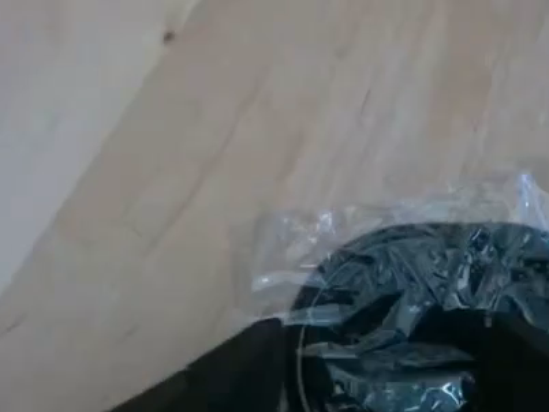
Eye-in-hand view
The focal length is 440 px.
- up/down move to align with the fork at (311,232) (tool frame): Fork not visible
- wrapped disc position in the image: (469,356)
